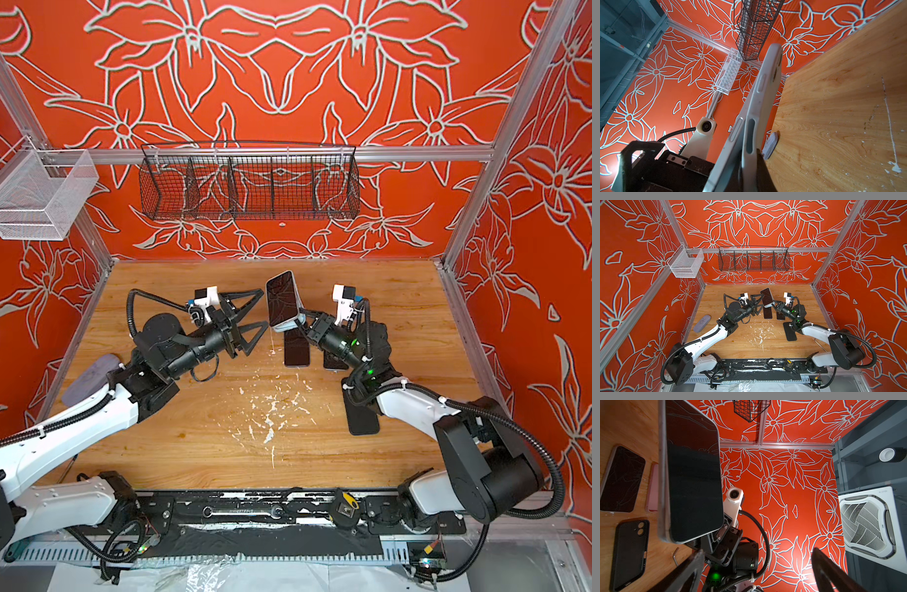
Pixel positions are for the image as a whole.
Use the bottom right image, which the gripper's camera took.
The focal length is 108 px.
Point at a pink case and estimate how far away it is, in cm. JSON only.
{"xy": [653, 488], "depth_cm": 34.8}
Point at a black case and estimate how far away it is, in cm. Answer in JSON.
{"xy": [630, 554], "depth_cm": 28.5}
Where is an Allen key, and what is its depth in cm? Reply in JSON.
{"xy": [676, 561], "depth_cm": 45.7}
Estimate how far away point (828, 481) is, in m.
0.760
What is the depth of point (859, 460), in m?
2.440
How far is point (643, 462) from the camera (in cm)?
31.3
